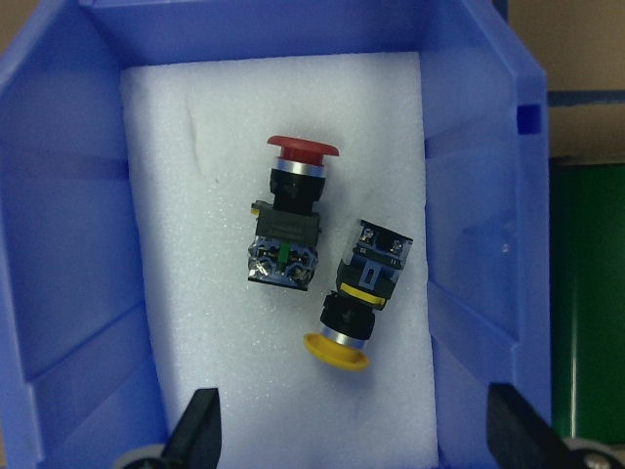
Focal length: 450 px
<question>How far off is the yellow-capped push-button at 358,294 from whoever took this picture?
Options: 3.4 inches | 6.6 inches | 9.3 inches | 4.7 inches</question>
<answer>9.3 inches</answer>
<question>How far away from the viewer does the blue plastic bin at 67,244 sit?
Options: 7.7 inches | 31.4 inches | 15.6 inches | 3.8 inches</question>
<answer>7.7 inches</answer>
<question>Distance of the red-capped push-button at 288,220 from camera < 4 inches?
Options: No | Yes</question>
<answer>No</answer>
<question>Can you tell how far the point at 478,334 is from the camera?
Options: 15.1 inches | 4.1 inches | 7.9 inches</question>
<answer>7.9 inches</answer>
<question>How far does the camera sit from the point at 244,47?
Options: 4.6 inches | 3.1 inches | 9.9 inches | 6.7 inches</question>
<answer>9.9 inches</answer>
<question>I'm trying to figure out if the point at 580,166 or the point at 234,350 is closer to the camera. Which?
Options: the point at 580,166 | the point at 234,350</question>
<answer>the point at 580,166</answer>
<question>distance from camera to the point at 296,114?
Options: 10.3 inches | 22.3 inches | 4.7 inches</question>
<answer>10.3 inches</answer>
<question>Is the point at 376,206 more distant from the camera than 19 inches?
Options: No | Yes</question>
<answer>No</answer>
